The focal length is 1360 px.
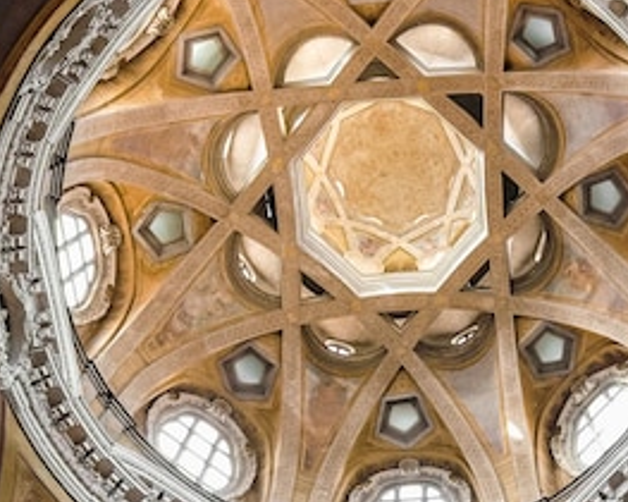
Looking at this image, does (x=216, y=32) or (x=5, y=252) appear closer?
(x=5, y=252)

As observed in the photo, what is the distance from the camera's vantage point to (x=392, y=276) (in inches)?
1112

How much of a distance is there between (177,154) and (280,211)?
2.53 m

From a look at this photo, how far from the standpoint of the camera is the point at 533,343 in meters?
26.3

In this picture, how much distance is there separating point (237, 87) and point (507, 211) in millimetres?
5791

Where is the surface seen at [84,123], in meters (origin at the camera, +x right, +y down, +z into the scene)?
(-3.76, -2.09, 22.99)

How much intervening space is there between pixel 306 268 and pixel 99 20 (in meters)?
9.95

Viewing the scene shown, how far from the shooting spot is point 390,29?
2515 centimetres

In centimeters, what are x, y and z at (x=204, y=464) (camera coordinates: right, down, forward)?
(-201, 392, 2494)

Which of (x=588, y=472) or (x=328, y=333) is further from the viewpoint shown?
(x=328, y=333)

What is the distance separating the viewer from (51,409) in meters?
19.9

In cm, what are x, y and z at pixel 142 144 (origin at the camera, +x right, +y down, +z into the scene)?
(-309, -190, 2508)

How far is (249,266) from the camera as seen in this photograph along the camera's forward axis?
27.5m

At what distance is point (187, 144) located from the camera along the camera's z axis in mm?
25871

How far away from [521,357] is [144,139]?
825 cm

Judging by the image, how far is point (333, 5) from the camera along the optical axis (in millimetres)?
24806

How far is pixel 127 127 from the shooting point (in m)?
24.1

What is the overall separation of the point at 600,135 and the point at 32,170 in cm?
1070

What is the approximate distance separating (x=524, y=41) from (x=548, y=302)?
5029 millimetres

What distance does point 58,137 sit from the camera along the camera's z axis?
19658 millimetres
